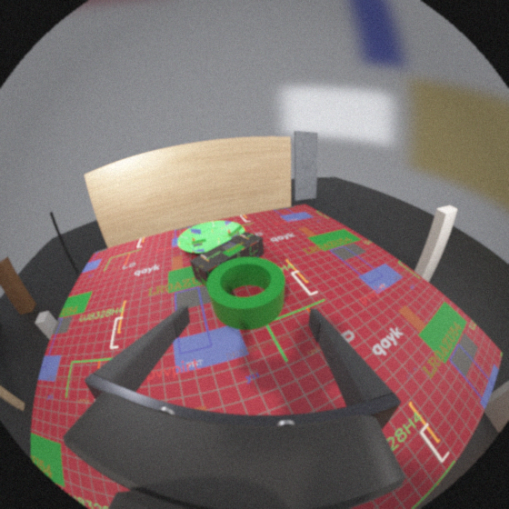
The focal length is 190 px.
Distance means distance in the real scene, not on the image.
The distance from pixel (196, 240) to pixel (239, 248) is 7 inches.
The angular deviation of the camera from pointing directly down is 57 deg.
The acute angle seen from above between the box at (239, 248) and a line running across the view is 48 deg.
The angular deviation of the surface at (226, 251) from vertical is 90 deg.
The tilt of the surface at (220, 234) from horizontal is 2 deg.
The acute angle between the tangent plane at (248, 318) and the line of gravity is 0 deg.
